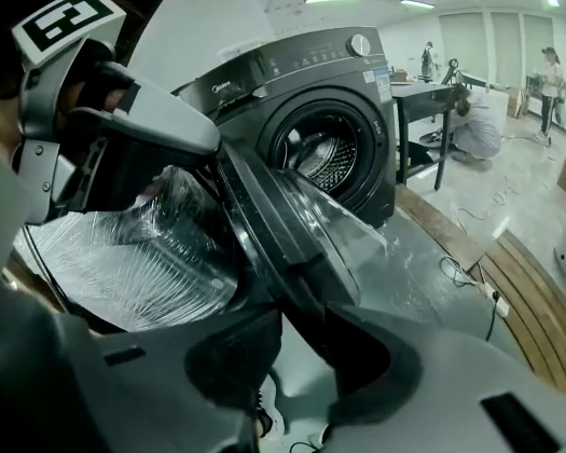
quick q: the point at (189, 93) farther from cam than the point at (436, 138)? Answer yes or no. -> no
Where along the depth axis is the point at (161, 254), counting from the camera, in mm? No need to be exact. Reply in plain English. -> The camera is separated from the point at (161, 254) by 444 mm.
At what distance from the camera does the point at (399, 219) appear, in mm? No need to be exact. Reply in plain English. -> The point at (399, 219) appears at a camera distance of 744 mm.
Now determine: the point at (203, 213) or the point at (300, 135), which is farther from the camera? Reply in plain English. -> Between the point at (300, 135) and the point at (203, 213), the one that lies farther from the camera is the point at (203, 213).
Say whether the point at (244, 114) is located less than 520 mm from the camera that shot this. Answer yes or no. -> yes
